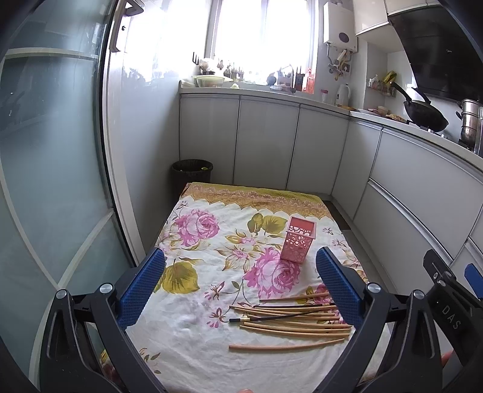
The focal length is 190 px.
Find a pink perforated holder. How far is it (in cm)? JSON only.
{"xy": [297, 248], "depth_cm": 45.5}
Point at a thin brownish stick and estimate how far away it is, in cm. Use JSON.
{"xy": [235, 347], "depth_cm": 25.9}
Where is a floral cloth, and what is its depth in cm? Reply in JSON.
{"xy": [222, 250], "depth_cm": 49.8}
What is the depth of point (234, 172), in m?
1.33
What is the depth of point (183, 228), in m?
0.55
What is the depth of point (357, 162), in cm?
105.0
